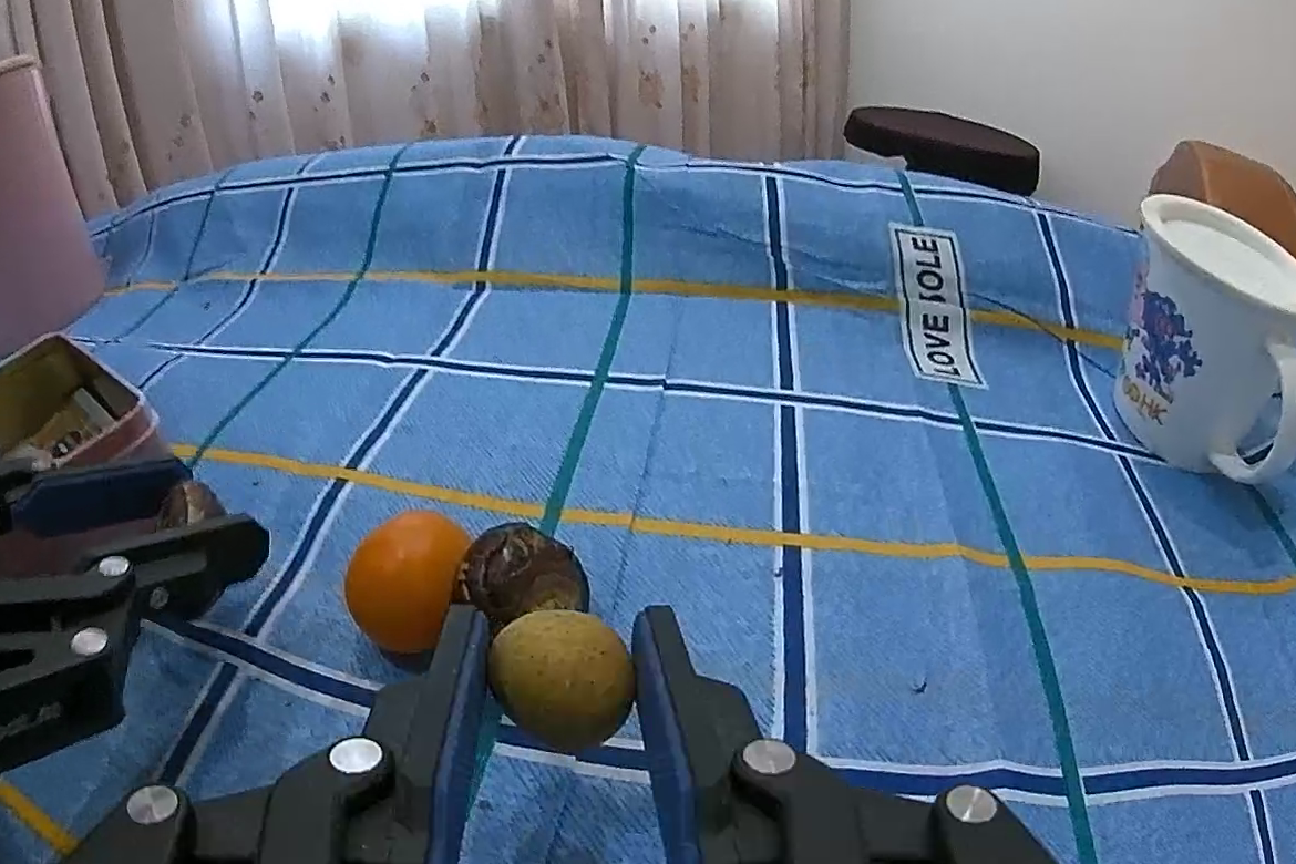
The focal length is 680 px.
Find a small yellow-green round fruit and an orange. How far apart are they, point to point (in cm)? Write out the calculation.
Small yellow-green round fruit: at (561, 669), depth ~ 10.9 cm
Orange: at (401, 575), depth ~ 16.7 cm
Difference in the image plane ~ 4.0 cm
Depth difference = 16.7 - 10.9 = 5.8 cm
Total distance = sqrt(difference in the image plane**2 + depth difference**2) = sqrt(4.0**2 + 5.8**2) = 7.0 cm
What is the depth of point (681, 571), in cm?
19.1
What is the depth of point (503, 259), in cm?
35.2
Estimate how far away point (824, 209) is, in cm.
30.6
